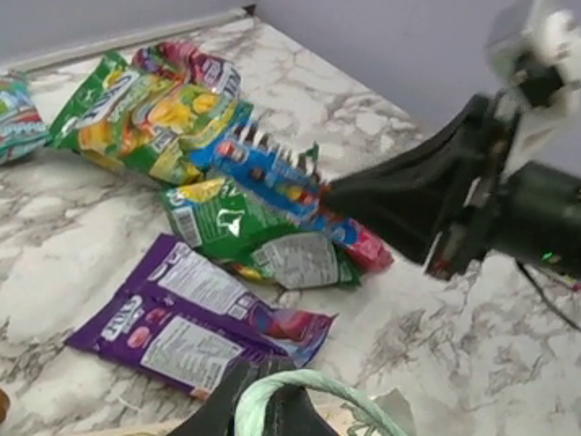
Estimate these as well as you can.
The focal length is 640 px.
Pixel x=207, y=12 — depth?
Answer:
approx. 0.967 m
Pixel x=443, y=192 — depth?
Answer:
approx. 0.362 m
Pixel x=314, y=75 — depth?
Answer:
approx. 0.894 m
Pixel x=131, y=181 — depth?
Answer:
approx. 0.635 m
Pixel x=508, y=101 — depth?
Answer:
approx. 0.346 m
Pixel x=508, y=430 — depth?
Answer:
approx. 0.513 m
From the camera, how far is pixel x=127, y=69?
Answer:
approx. 0.671 m
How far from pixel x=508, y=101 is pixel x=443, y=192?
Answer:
approx. 0.058 m
